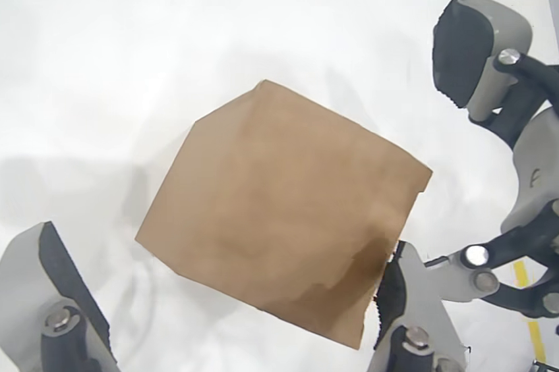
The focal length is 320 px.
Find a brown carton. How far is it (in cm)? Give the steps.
Position in the image: (285, 222)
Opposite edges: (243, 301), (327, 108)
Size in the image = √((327 − 243)² + (301 − 108)²) = 210 px
Physical size ≈ 7.6 cm
Distance from the camera = focal length × physical size / size in the image = 320 × 7.6 / 210 = 11.6 cm
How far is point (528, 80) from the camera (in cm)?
12.3
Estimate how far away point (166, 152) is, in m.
0.178
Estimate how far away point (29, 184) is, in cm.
14.9
